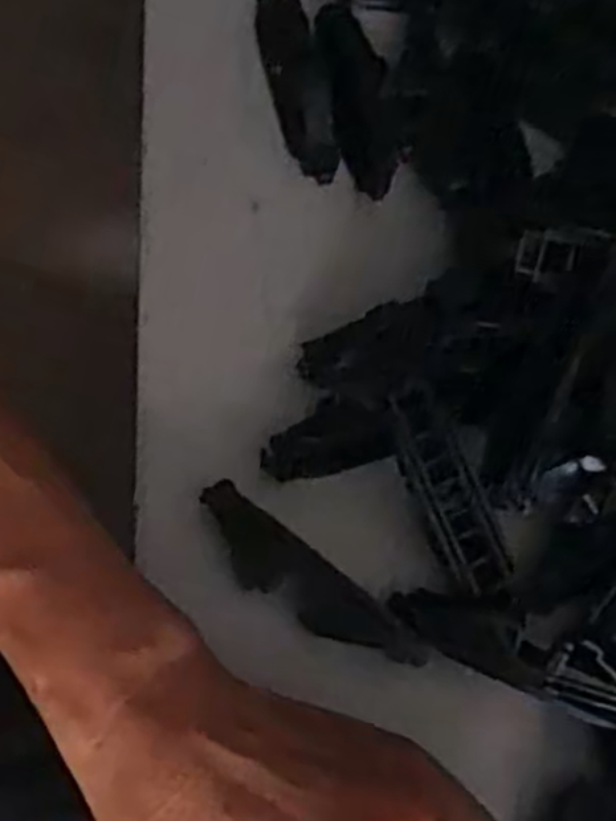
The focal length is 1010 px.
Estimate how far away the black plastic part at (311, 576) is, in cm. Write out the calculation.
Endpoints: (202, 490), (421, 666)
True span ≈ 8.5 cm
Span in pixels = √((421 − 202)² + (666 − 490)²) = 281 px
Distance = focal length × true span ÷ span in pixels = 1010 × 8.5 ÷ 281 = 30.6 cm
